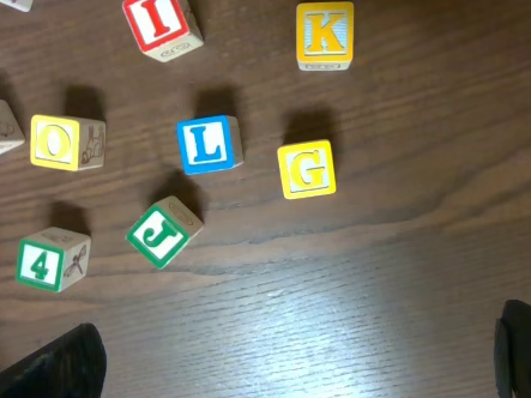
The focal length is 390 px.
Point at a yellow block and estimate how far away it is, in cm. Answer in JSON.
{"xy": [307, 169], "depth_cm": 21.9}
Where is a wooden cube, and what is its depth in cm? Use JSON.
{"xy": [54, 252], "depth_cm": 23.9}
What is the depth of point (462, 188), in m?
0.24
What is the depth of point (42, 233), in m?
0.25
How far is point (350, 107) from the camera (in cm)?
24.1
